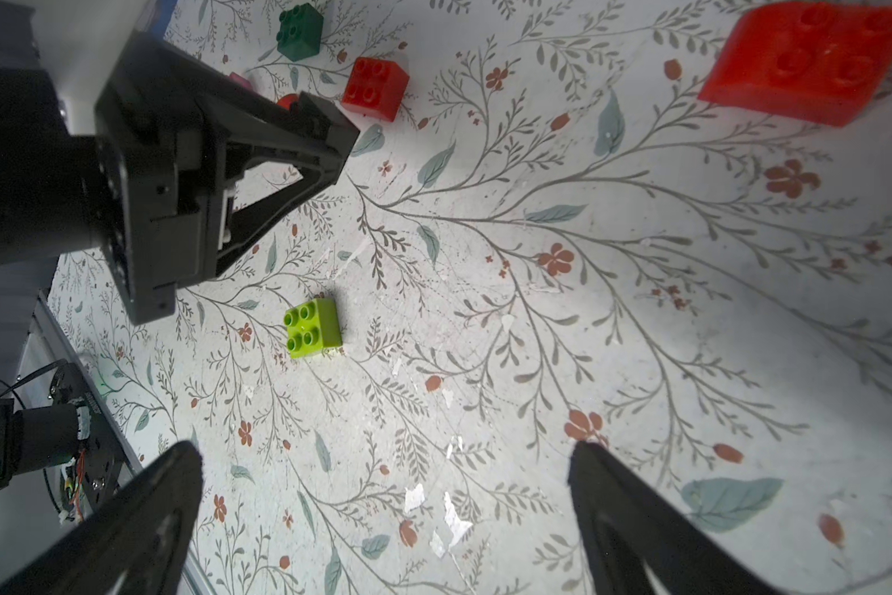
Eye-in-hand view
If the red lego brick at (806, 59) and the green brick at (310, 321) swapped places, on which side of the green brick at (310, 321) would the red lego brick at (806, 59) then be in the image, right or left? left
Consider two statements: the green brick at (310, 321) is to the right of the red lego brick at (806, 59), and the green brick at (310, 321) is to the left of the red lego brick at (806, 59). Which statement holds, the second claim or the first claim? the second claim
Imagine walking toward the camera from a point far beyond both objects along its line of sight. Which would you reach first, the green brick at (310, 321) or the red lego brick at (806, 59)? the green brick
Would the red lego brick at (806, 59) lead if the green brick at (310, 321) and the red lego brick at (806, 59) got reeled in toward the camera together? yes
